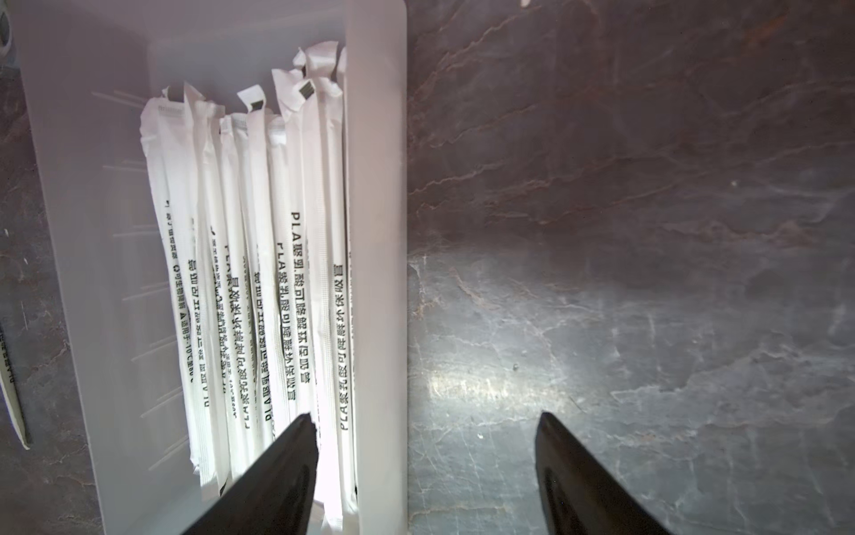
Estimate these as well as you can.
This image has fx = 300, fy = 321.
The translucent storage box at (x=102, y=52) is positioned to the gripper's left.
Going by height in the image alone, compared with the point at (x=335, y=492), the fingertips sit higher.
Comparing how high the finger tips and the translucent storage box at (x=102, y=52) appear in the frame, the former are lower.
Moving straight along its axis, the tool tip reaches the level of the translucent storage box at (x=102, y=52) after 13.3 centimeters.
